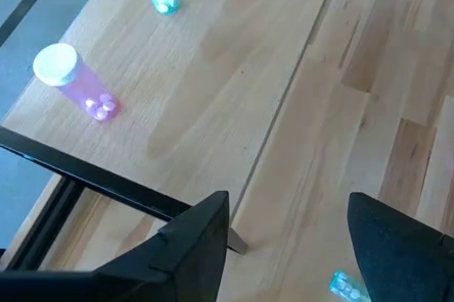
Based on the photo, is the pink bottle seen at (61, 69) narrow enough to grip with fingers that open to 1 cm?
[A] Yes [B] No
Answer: B
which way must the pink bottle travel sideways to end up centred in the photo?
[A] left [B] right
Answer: B
